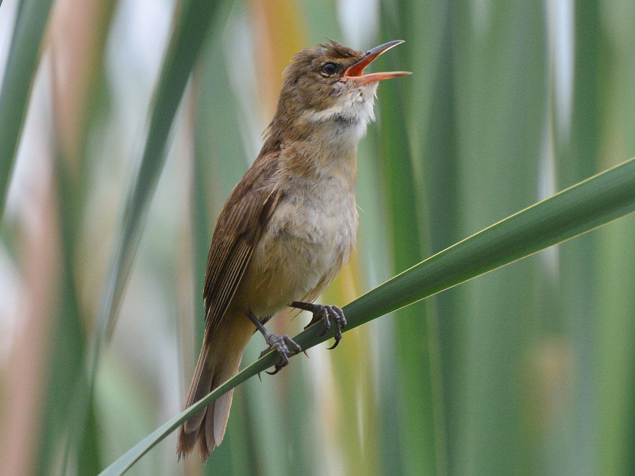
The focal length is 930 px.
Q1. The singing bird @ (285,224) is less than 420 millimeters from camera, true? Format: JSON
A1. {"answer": true}

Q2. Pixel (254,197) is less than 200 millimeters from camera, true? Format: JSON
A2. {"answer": false}

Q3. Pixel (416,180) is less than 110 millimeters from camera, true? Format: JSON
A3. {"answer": false}

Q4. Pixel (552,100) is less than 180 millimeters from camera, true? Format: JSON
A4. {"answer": false}

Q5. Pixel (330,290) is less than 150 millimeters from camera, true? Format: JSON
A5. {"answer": false}

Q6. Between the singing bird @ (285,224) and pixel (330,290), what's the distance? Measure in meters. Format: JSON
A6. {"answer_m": 0.028}

